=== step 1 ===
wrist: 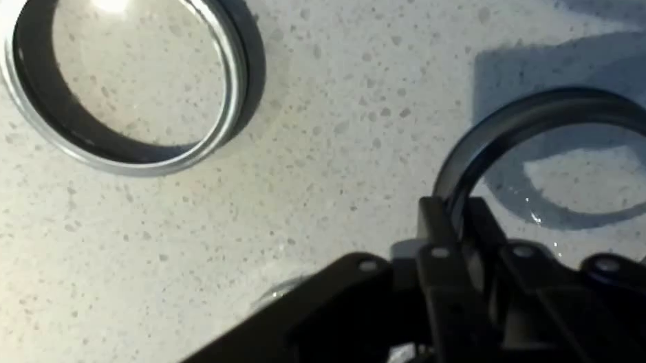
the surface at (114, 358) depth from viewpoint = 29 centimeters
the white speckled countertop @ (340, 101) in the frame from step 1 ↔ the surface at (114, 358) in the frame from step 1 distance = 19 centimeters
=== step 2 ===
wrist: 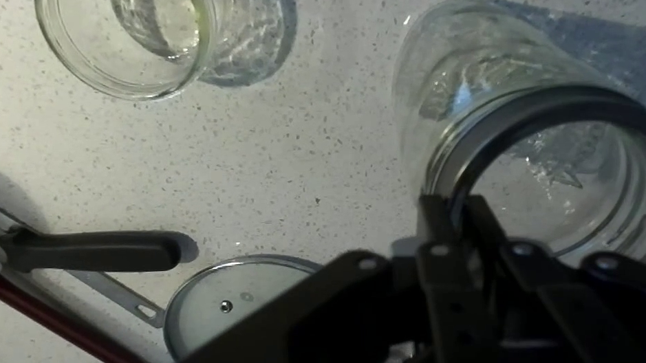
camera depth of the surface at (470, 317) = 9 centimeters
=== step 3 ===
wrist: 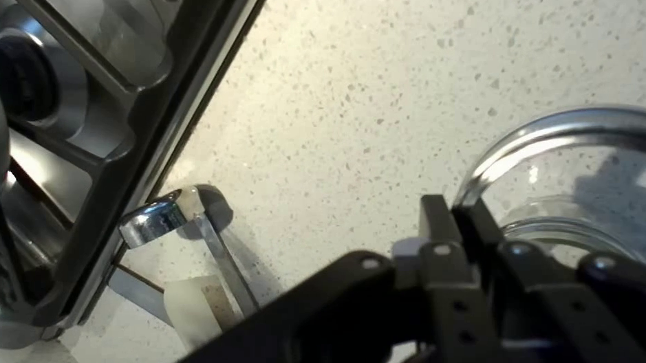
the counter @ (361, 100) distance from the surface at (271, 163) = 8 centimeters
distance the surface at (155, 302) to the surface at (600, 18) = 37 centimeters
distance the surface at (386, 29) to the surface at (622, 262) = 18 centimeters
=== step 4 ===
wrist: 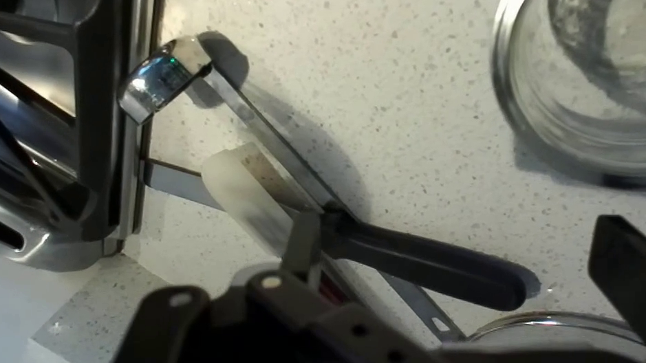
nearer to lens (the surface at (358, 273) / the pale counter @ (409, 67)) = the pale counter @ (409, 67)
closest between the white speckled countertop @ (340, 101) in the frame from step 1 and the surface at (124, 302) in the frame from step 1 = the white speckled countertop @ (340, 101) in the frame from step 1
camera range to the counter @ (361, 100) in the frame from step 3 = 29 centimeters
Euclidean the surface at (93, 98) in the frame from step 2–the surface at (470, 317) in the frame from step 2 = 32 centimeters
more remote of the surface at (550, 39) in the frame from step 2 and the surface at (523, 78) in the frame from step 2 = the surface at (550, 39) in the frame from step 2
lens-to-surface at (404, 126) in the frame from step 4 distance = 27 centimeters
